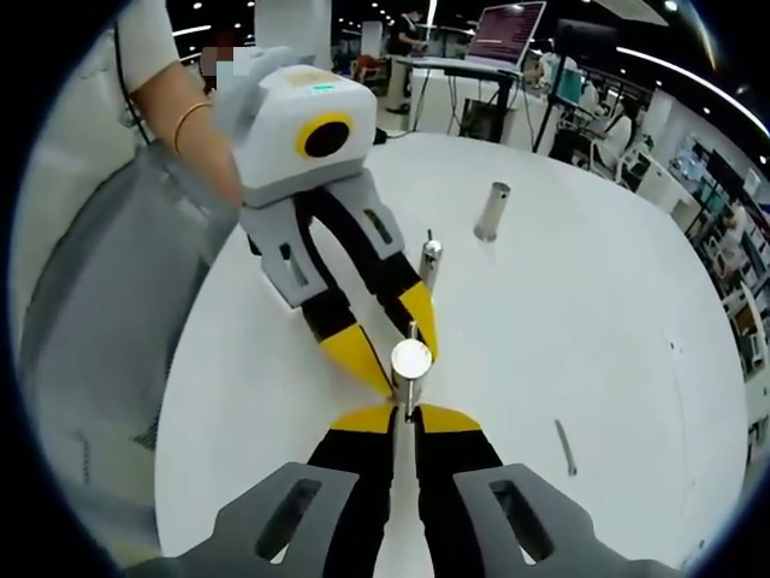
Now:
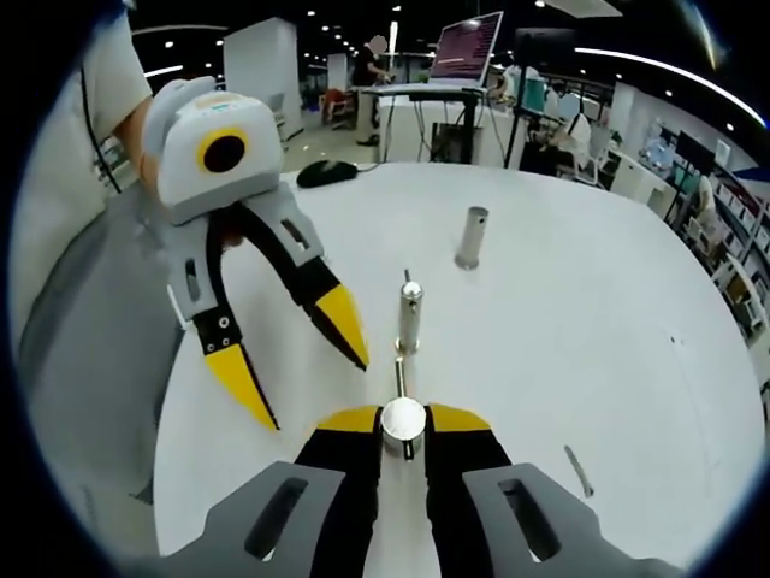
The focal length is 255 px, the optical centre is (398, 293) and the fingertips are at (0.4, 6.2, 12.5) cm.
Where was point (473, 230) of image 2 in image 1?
[494, 204]
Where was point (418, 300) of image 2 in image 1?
[437, 257]
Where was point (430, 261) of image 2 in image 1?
[451, 228]
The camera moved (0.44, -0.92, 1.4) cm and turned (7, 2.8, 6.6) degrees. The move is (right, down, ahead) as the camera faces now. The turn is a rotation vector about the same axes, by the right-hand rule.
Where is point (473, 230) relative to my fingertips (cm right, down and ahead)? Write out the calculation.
Same point in image 1: (494, 204)
Lens distortion: small
Without the rotation = (494, 204) rotated by (-7, -2.8, -6.6) degrees = (468, 230)
Shift in x = 468 − 473 = -5 px, too small to triangulate
Depth ≈ 22.5 cm
Right of the camera ≈ 6.9 cm
Down from the camera ≈ -5.8 cm
From the fingertips = (right, down, depth) − fingertips = (6.9, -5.8, 22.5) − (0.4, 6.2, 12.5) = (6.5, -12.0, 10.0) cm
Between the fingers? no
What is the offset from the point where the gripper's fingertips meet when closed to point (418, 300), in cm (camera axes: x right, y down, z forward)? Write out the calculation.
Same point in image 1: (437, 257)
Lens distortion: small
Without the rotation = (437, 257) rotated by (-7, -2.8, -6.6) degrees = (421, 285)
Shift in y = 285 − 300 = -15 px
Pixels from centre = 285 − 293 = -8 px
Depth = (focal length × move down − pixels from centre × move ahead) / shift = (255 × (-0.92) − (-8) × 1.4) / (-15) = (-234.6 − (-11.2)) / (-15) = -223.4 / (-15) = 14.9 cm
Right of the camera = (x − centre x) × depth / focal length = (418 − 398) × 14.9 / 255 = 1.2 cm
Down from the camera = (y − centre y) × depth / focal length = (300 − 293) × 14.9 / 255 = 0.4 cm
From the fingertips = (right, down, depth) − fingertips = (1.2, 0.4, 14.9) − (0.4, 6.2, 12.5) = (0.8, -5.8, 2.4) cm
Between the fingers? no
